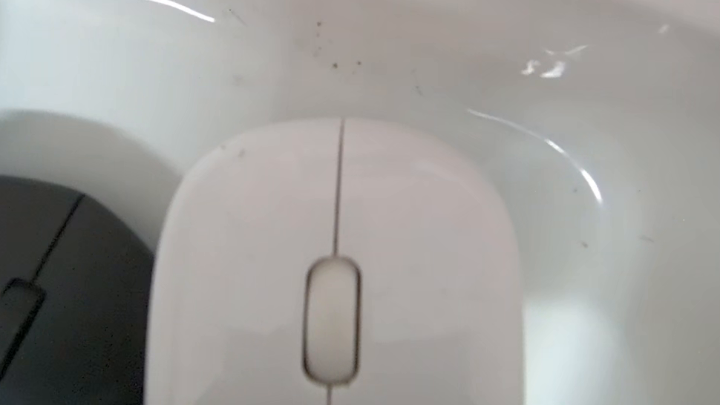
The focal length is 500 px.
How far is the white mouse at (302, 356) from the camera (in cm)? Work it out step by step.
Actual size ≈ 5.3 cm
Edge pixels: (146, 358), (522, 355)
Size in the image = √((522 − 146)² + (358 − 355)²) = 376 px
Depth = focal length × actual size ÷ size in the image = 500 × 5.3 ÷ 376 = 7.0 cm
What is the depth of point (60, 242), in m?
0.09
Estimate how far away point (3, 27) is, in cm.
9.9
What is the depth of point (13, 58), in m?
0.10
